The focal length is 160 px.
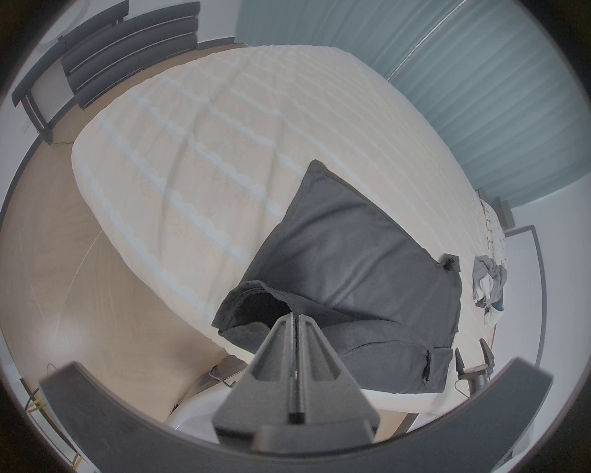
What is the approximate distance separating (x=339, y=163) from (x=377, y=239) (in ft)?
0.505

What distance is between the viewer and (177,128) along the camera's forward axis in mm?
187

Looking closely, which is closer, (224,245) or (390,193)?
(224,245)

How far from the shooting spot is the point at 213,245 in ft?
0.578

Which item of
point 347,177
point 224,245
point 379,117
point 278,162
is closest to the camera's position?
point 224,245

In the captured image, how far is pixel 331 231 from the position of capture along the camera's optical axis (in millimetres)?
229

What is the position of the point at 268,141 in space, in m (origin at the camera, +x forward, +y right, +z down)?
(0.234, -0.044, -0.153)

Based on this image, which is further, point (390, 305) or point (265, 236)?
point (390, 305)

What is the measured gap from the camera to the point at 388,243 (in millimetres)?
265

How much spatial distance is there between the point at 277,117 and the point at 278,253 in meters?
0.253

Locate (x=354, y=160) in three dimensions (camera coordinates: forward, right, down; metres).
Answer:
(0.295, 0.120, -0.155)

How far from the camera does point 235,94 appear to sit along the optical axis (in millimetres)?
243

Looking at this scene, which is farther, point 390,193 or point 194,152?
point 390,193

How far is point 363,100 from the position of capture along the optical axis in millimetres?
413

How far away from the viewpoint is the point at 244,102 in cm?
24.6

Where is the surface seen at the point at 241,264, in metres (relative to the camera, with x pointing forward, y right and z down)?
(0.183, -0.064, 0.033)

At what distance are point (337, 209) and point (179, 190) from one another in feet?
0.738

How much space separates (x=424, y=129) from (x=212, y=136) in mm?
998

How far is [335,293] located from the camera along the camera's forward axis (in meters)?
0.207

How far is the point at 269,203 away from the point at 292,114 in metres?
0.212

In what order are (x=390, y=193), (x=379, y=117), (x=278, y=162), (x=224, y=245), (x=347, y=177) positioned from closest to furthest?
(x=224, y=245) < (x=278, y=162) < (x=347, y=177) < (x=390, y=193) < (x=379, y=117)

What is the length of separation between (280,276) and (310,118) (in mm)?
317

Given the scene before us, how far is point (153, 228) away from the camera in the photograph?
15.4 cm
